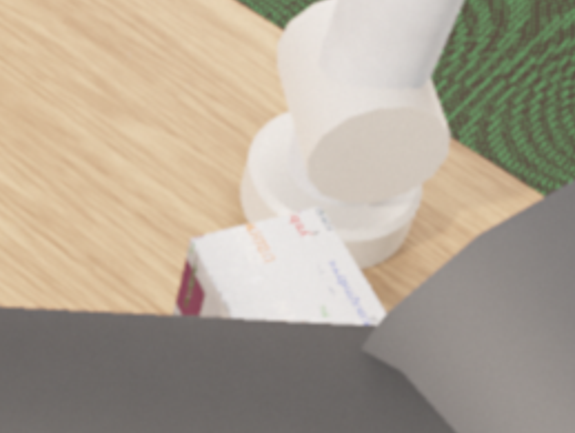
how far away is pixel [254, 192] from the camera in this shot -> about 85.9 cm
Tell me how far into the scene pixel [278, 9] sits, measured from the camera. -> about 214.6 cm
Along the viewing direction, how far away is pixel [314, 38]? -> about 81.7 cm
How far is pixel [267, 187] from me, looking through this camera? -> about 85.2 cm
